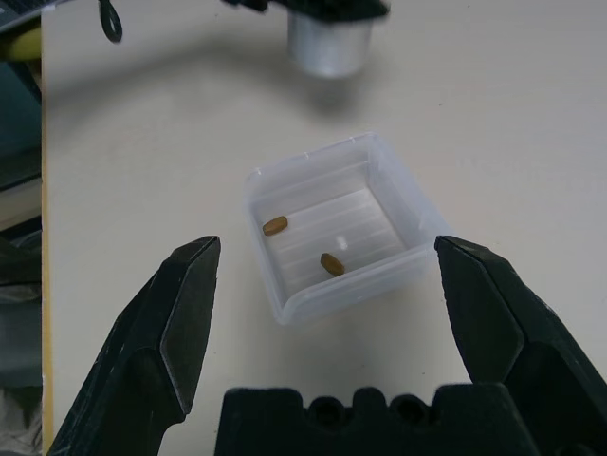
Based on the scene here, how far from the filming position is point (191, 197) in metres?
0.30

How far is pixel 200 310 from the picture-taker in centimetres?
10.6

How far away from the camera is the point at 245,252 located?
0.26 m

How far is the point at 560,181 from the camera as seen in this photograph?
0.26 metres

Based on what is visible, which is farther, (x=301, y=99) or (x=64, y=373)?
(x=301, y=99)

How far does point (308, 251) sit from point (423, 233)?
2.99 inches

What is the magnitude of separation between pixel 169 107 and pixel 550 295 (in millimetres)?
366

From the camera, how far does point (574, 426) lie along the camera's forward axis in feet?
0.22

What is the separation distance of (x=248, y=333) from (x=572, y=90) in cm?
33.5

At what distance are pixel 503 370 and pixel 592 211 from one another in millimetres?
224

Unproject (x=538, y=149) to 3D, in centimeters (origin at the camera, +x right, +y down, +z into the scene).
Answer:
(18.4, -6.0, 28.0)

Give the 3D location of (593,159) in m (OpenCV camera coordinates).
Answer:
(0.216, -0.050, 0.268)

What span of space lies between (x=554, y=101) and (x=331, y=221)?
0.22 m

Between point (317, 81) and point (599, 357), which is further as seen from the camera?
point (317, 81)

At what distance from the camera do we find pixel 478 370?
0.299 feet

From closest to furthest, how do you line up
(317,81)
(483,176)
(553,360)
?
(553,360)
(483,176)
(317,81)

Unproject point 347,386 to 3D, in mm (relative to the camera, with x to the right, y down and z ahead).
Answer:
(27, 84, 198)

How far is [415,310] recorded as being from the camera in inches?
8.60

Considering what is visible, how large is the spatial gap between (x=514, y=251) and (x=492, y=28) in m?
0.29

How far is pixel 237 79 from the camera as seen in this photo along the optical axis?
1.321ft

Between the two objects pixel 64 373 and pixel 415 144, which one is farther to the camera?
pixel 415 144

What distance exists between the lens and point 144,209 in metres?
0.29

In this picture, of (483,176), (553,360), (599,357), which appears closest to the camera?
(553,360)
